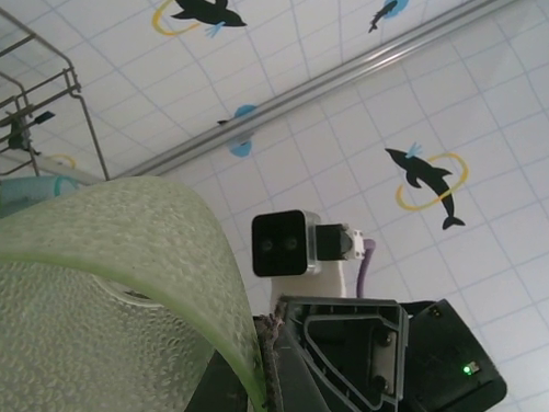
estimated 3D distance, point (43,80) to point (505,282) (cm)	77.5
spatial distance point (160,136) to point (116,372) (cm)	70.2
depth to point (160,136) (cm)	78.8
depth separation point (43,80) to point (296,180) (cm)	31.0
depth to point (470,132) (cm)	79.2
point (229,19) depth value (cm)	57.3
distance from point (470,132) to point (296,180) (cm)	32.6
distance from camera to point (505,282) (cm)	74.6
